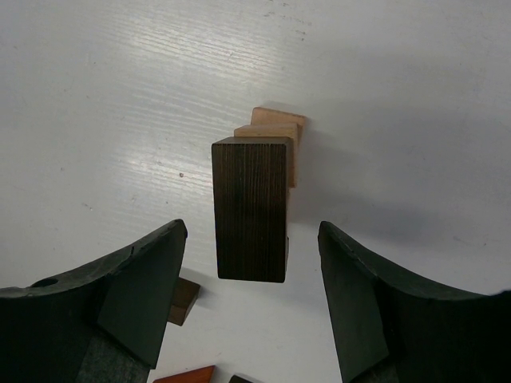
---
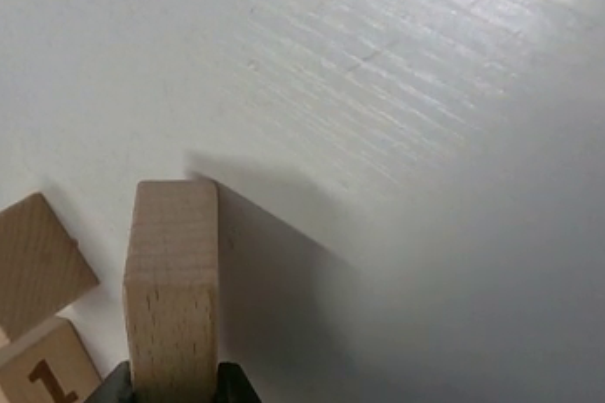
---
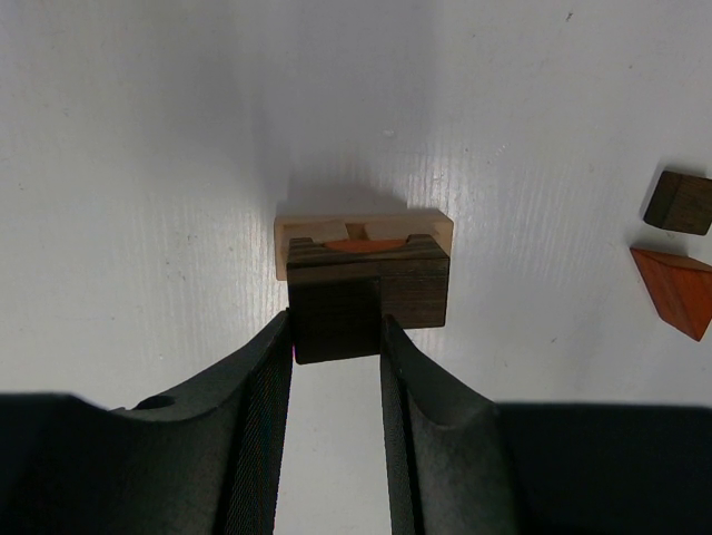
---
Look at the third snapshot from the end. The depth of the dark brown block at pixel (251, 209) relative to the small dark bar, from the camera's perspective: closer.
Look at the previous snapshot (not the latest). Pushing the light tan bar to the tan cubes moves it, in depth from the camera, farther
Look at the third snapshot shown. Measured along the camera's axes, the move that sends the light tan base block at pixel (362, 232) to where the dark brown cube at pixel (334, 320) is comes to 1 cm to the left, 3 cm down and 6 cm back.
